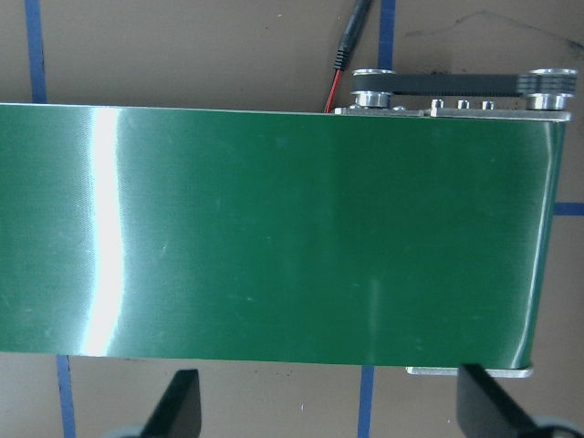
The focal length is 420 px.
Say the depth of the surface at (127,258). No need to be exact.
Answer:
25cm.
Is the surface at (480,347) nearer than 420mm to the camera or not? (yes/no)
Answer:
Yes.
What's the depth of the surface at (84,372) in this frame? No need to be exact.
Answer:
34cm.
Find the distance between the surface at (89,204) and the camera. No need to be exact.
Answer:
24cm.
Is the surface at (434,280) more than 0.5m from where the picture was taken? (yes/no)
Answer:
No.
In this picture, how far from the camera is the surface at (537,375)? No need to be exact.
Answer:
34cm.
